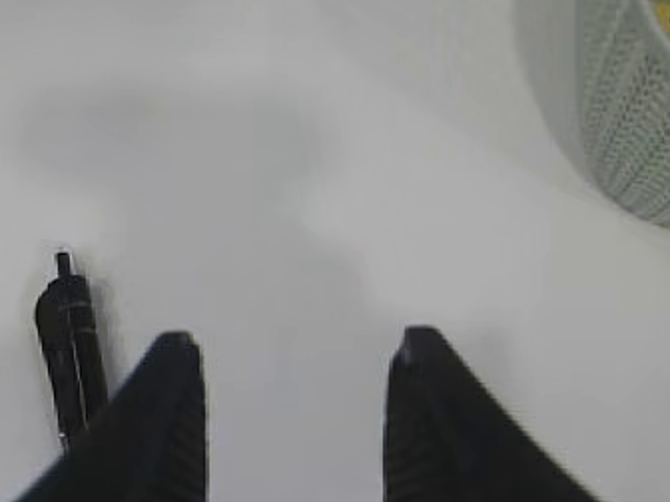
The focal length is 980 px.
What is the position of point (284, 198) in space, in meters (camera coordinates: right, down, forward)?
(-0.016, -0.016, 0.300)

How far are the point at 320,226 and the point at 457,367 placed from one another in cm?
19.2

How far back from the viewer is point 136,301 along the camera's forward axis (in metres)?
0.286

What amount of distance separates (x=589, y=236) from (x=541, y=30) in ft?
0.246

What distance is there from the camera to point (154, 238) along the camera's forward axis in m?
0.293

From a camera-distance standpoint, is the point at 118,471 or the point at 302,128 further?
the point at 302,128

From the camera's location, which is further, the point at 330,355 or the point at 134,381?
the point at 330,355

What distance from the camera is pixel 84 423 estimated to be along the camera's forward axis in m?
0.263

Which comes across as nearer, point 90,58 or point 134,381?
point 134,381

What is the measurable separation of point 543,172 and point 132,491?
243 mm

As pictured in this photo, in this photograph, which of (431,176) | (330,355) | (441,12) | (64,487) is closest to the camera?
(64,487)

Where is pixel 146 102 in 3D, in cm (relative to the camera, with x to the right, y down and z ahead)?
(-6.1, -4.8, 31.0)

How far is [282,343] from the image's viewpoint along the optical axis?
283 mm

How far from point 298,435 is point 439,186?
8.7cm

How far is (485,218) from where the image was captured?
0.301m

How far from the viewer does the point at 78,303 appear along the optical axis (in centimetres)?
27.6

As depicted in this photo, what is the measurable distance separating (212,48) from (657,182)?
0.146m

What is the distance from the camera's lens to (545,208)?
303 millimetres

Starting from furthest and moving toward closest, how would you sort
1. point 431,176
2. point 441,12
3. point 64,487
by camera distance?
point 441,12 → point 431,176 → point 64,487

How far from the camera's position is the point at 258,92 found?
1.028ft

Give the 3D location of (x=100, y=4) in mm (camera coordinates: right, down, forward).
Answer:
(-79, -83, 323)

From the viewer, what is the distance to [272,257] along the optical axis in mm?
293
